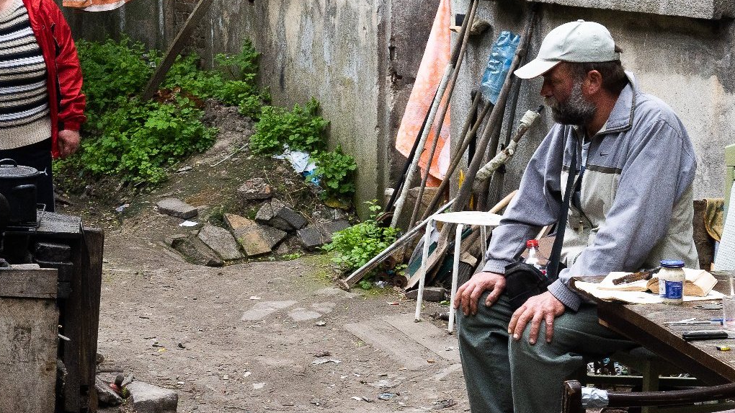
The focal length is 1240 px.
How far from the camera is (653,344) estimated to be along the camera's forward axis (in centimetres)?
355

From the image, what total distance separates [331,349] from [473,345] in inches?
108

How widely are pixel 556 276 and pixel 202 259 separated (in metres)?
5.25

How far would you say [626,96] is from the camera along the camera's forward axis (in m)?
4.36

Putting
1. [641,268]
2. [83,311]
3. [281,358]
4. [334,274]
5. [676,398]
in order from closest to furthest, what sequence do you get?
[676,398] → [641,268] → [83,311] → [281,358] → [334,274]

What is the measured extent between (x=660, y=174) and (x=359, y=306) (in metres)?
4.10

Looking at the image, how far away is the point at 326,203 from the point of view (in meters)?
10.2

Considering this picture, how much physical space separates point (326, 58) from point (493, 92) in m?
2.86

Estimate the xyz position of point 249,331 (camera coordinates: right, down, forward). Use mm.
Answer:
(-727, 772, 7645)

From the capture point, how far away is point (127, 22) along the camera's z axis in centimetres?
1428

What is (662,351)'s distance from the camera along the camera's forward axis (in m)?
3.51

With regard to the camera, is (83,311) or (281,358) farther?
(281,358)

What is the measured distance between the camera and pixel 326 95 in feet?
34.7

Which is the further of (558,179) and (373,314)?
(373,314)

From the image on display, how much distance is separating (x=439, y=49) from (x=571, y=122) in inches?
175

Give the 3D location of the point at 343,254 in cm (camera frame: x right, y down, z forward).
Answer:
(-18, 34, 898)

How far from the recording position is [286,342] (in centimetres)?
744

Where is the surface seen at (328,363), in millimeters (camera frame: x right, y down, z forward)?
(-222, 882, 6988)

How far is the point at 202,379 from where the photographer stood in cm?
662

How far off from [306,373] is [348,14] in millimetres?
4107

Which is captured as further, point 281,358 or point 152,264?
point 152,264

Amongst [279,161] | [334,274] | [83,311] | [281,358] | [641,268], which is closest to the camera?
[641,268]

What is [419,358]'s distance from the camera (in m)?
6.92
